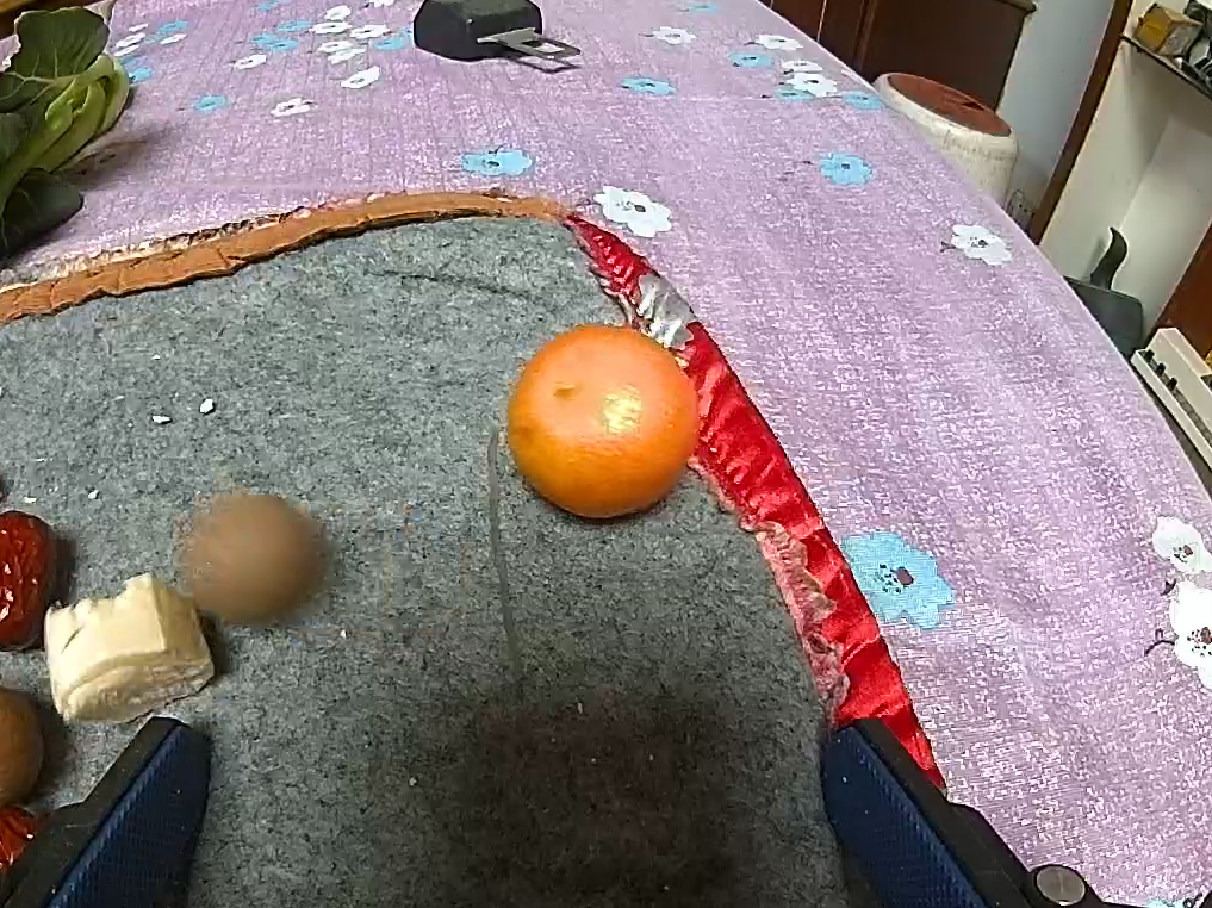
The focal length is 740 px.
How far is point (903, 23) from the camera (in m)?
0.966
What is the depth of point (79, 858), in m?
0.070
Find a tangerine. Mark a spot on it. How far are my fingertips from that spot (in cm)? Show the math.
Where the fingertips would meet: at (509, 725), depth ≈ 12.9 cm
Tangerine: at (601, 421), depth ≈ 11.9 cm
Ahead = object depth - fingertip depth = 11.9 - 12.9 = -1.0 cm
Right of the fingertips ≈ 1.5 cm
Down from the fingertips ≈ -5.3 cm
Distance = sqrt(ahead^2 + right^2 + down^2) = sqrt((-1.0)^2 + 1.5^2 + (-5.3)^2) = 5.6 cm
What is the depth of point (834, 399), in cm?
16.2
